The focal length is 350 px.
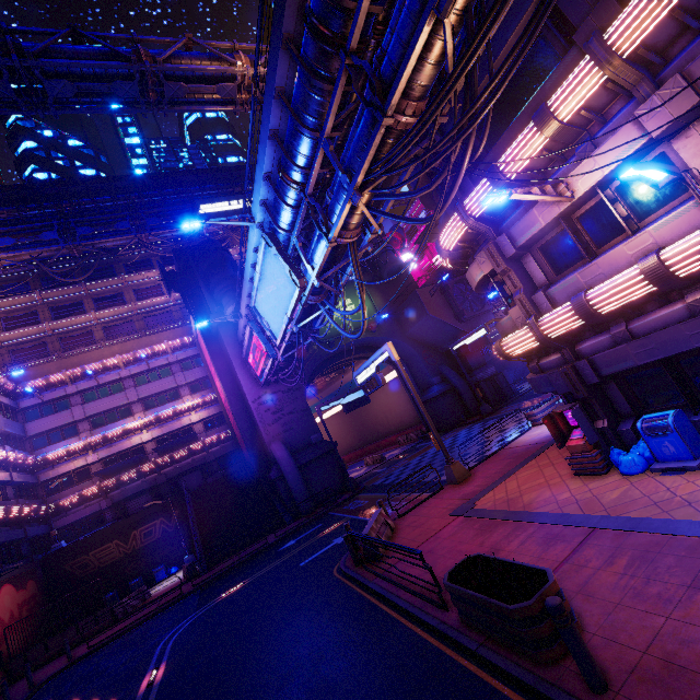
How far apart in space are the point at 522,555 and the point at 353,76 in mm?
12686

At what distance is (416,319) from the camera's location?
35156mm

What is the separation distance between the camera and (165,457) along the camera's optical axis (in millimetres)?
37000

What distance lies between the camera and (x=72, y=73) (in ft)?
52.9

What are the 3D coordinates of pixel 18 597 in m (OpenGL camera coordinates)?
(-22.85, -17.05, -24.09)

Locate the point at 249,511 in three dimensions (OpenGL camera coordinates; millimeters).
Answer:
(-8288, -13360, -28984)

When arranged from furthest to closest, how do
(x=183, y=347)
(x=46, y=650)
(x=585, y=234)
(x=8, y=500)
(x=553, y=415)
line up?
(x=183, y=347), (x=8, y=500), (x=46, y=650), (x=553, y=415), (x=585, y=234)

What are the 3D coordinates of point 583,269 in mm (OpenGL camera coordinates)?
(6625, 2281, -9930)

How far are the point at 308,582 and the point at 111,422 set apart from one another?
34246 millimetres

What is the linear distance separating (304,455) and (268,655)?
19.8 m

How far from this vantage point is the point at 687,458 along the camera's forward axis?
8234 millimetres

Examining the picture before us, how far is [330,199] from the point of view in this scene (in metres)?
14.0

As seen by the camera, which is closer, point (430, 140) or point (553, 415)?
point (430, 140)

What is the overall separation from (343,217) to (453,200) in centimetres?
398

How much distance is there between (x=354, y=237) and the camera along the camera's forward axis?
1366 cm

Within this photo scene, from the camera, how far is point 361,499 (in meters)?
23.5

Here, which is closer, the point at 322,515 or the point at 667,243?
the point at 667,243

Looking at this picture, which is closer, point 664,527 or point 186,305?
point 664,527

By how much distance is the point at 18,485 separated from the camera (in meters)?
30.6

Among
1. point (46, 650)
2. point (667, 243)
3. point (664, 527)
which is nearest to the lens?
point (664, 527)

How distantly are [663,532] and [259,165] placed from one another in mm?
16641

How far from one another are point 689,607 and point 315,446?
2666 centimetres

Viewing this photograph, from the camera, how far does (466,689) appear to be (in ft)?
18.2
